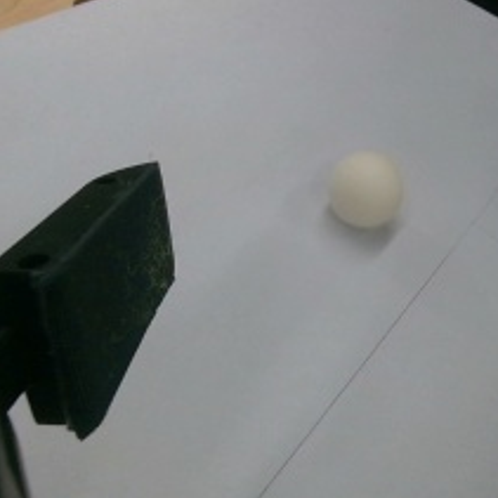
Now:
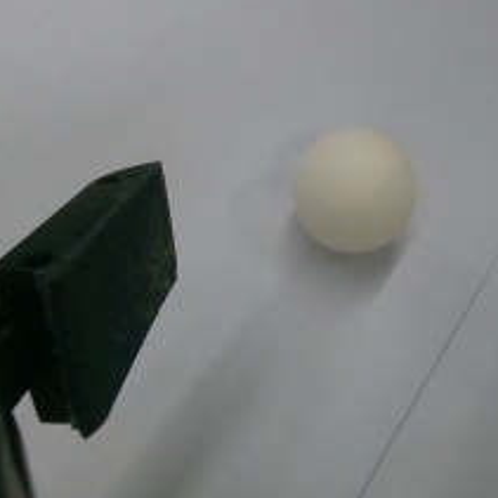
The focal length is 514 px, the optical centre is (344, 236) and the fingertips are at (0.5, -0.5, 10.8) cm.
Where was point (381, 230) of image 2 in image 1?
[381, 209]
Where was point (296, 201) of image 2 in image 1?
[330, 196]
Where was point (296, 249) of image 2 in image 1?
[329, 227]
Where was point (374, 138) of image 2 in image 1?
[379, 156]
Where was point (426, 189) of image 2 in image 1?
[413, 195]
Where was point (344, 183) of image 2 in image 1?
[360, 180]
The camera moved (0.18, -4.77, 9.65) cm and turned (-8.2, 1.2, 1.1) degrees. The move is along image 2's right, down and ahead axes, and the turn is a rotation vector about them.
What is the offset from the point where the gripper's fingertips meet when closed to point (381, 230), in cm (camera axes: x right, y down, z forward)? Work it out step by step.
Same point in image 1: (381, 209)
Lens distortion: small
Corrected for the turn = (381, 209) rotated by (8.2, -1.2, -1.1) degrees = (369, 134)
Shift in y = 134 - 230 = -96 px
Pixels from centre = 134 - 236 = -102 px
Depth = (focal length * move down - pixels from centre * move ahead) / shift = (514 * (-4.77) - (-102) * 9.65) / (-96) = (-2451.78 - (-984.3)) / (-96) = -1467.48 / (-96) = 15.3 cm
Right of the camera = (x - centre x) * depth / focal length = (381 - 344) * 15.3 / 514 = 1.1 cm
Down from the camera = (y - centre y) * depth / focal length = (230 - 236) * 15.3 / 514 = -0.2 cm
Offset = (right, down, depth) - fingertips = (1.1, -0.2, 15.3) - (0.5, -0.5, 10.8) = (0.6, 0.3, 4.5) cm
Is that point where the fingertips would close? no
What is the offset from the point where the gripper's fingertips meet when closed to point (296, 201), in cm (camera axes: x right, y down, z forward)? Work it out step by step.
Same point in image 1: (330, 196)
Lens distortion: small
Corrected for the turn = (330, 196) rotated by (8.2, -1.2, -1.1) degrees = (317, 121)
Shift in y = 121 - 201 = -80 px
Pixels from centre = 121 - 236 = -115 px
Depth = (focal length * move down - pixels from centre * move ahead) / shift = (514 * (-4.77) - (-115) * 9.65) / (-80) = (-2451.78 - (-1109.75)) / (-80) = -1342.03 / (-80) = 16.8 cm
Right of the camera = (x - centre x) * depth / focal length = (296 - 344) * 16.8 / 514 = -1.6 cm
Down from the camera = (y - centre y) * depth / focal length = (201 - 236) * 16.8 / 514 = -1.1 cm
Offset = (right, down, depth) - fingertips = (-1.6, -1.1, 16.8) - (0.5, -0.5, 10.8) = (-2.1, -0.6, 6.0) cm
Is that point where the fingertips would close? no
